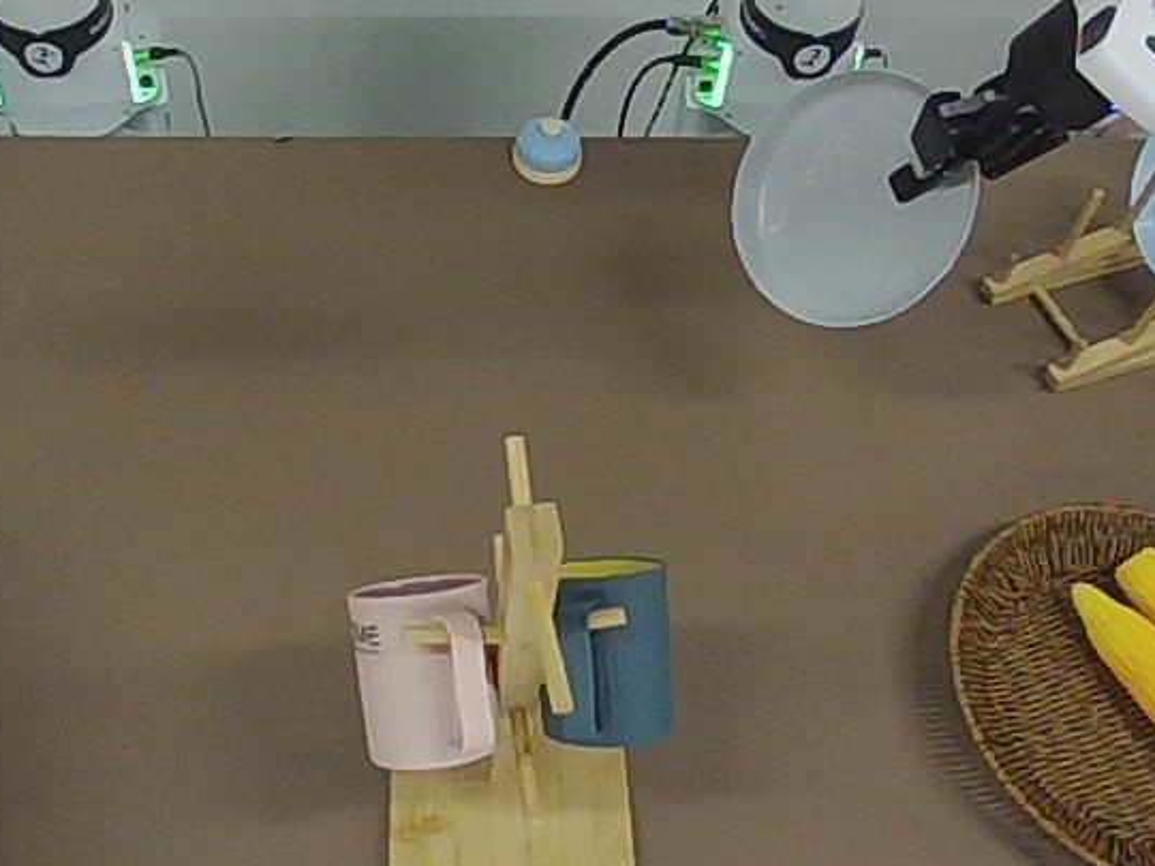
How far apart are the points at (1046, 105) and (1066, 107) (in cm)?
1.1
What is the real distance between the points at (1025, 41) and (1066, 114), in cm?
5.2
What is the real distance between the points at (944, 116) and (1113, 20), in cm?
12.0
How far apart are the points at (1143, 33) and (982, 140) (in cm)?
13.7
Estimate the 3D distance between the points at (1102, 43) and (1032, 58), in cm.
8.0
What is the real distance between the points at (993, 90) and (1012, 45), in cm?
2.9
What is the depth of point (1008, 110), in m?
0.830
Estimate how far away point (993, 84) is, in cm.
82.8
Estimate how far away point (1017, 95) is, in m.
0.817
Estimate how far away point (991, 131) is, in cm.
85.0
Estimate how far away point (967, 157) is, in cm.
86.8
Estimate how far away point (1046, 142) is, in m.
0.893
